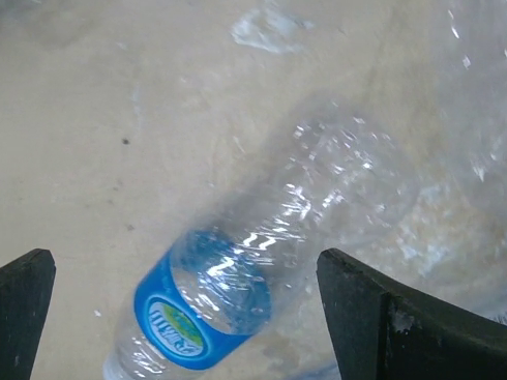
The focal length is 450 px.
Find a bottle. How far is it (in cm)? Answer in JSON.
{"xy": [337, 192], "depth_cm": 22.2}
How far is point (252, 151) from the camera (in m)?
0.233
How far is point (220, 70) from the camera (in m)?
0.224
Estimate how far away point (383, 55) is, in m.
0.192
